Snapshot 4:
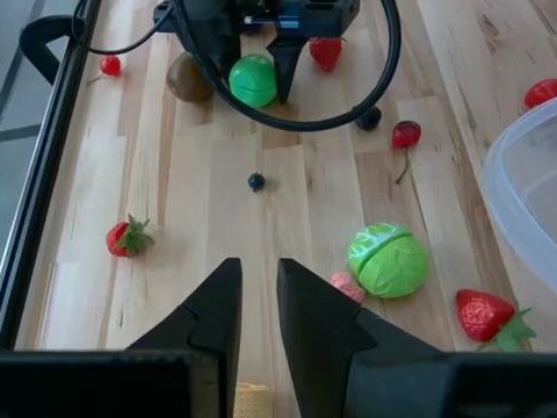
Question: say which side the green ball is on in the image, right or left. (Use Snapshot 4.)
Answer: right

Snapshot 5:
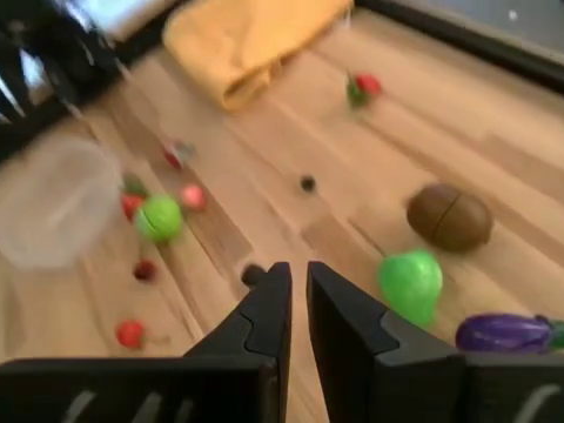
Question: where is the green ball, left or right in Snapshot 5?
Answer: left

